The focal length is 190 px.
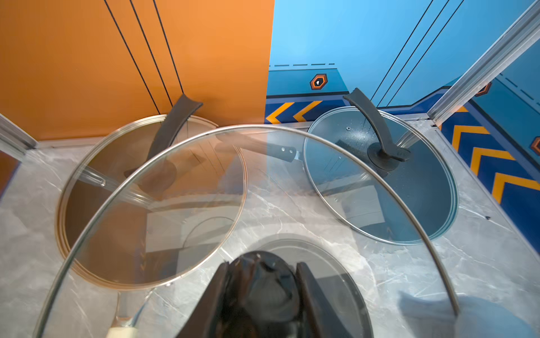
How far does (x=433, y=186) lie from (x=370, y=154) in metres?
0.164

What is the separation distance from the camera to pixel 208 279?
1.133 ft

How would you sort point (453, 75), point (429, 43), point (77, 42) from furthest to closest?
point (453, 75)
point (429, 43)
point (77, 42)

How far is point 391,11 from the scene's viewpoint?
38.0cm

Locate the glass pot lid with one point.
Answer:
(243, 129)

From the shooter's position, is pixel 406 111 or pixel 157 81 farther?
pixel 406 111

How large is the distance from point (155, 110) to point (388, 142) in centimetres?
52.6

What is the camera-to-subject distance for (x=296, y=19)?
36.3 cm

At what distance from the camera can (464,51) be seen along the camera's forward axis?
486mm

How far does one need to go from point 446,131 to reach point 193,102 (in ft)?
2.624

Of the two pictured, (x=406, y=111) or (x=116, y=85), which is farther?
(x=406, y=111)

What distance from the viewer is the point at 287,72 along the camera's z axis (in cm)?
44.9

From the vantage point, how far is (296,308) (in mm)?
71

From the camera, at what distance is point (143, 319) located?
310mm

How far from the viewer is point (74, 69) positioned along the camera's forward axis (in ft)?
1.209

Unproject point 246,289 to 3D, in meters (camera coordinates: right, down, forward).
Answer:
(-0.007, 0.044, 0.072)

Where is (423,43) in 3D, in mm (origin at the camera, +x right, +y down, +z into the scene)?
(380, -273, 448)

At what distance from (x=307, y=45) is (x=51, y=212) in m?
0.623
